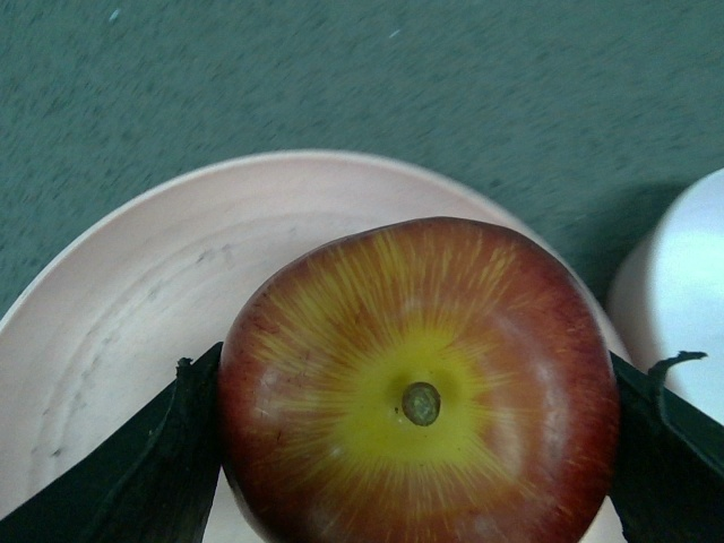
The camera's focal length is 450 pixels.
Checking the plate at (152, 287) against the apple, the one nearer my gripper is the apple.
